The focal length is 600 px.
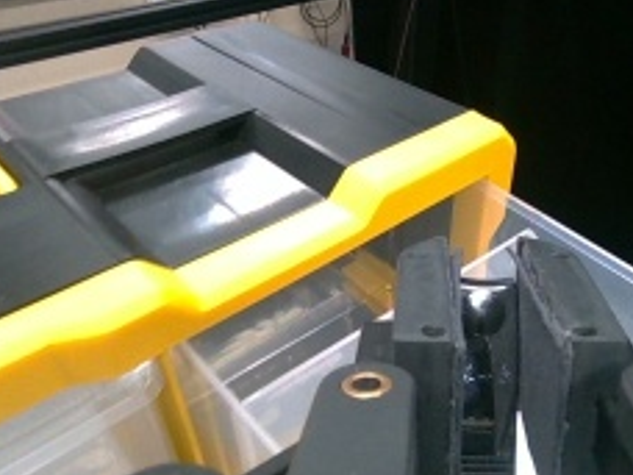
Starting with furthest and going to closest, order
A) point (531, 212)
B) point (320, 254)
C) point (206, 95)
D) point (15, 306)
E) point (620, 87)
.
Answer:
point (620, 87) → point (206, 95) → point (531, 212) → point (320, 254) → point (15, 306)

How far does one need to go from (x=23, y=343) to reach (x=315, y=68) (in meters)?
0.158

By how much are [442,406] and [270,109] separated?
16.0cm

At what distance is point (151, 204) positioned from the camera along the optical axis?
0.189m

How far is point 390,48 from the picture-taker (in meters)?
1.373

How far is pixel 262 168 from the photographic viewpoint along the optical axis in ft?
0.668

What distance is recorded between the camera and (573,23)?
112.1 cm

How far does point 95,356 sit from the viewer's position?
0.142 metres

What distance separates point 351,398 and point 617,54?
1.213 metres

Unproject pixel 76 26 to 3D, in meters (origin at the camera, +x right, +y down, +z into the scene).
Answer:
(-0.350, -0.314, 0.981)

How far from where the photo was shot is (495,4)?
124.4 centimetres

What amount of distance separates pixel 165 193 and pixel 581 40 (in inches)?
45.26

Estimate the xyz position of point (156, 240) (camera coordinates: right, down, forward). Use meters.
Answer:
(-0.042, 0.001, 0.174)

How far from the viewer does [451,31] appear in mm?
1373

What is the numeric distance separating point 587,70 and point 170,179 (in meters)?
1.154

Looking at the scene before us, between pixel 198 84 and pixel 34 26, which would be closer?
pixel 198 84

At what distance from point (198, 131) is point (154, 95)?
49mm

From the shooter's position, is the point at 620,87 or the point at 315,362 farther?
the point at 620,87

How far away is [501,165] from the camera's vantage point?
0.690ft

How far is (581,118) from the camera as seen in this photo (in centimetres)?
120.4

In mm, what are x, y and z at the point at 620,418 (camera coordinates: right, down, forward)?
(35, 21, 64)

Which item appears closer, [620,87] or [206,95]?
[206,95]

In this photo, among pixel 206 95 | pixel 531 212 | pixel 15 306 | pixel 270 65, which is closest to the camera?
pixel 15 306
